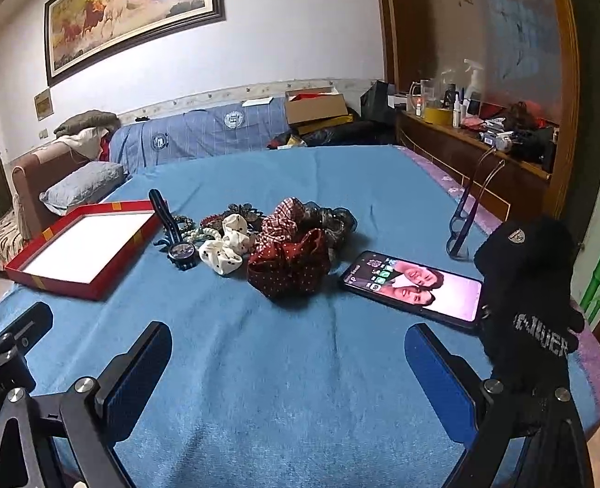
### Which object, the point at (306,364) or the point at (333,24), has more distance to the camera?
point at (333,24)

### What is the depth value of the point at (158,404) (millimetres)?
194

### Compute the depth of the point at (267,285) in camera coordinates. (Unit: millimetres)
285

